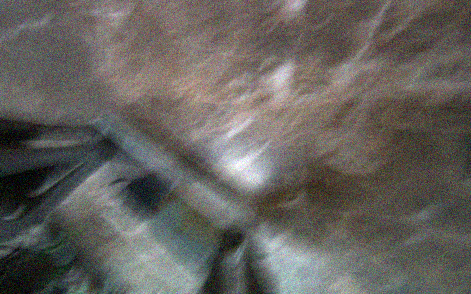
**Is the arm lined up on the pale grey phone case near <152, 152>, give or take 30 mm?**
no

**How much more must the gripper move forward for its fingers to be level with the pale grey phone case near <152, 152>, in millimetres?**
approx. 38 mm

